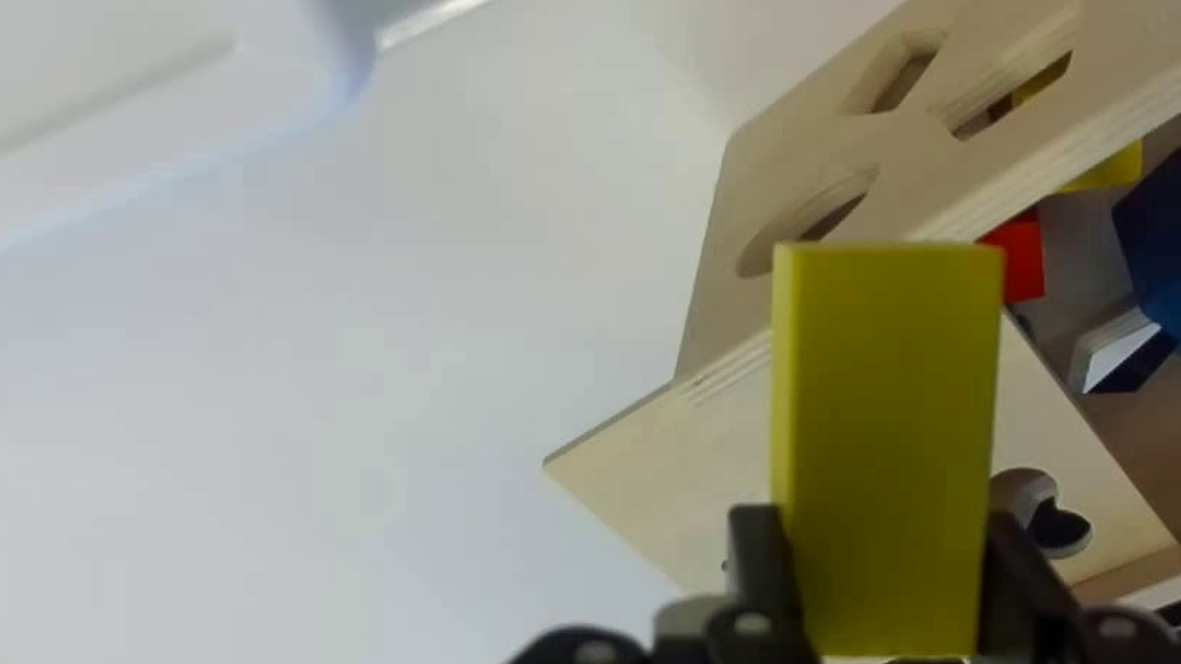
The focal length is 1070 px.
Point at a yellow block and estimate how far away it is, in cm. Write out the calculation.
Pixel: (882, 311)
Opposite edges: (883, 654), (887, 245)
Size in pixels = √((887 - 883)² + (654 - 245)²) = 409 px
Real size ≈ 5.9 cm
Distance = focal length × real size / size in pixels = 1070 × 5.9 / 409 = 15.4 cm
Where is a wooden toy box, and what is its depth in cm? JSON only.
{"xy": [890, 157], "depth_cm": 27.4}
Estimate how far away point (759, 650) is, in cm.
12.2
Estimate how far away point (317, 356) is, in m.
0.467
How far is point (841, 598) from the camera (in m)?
0.156
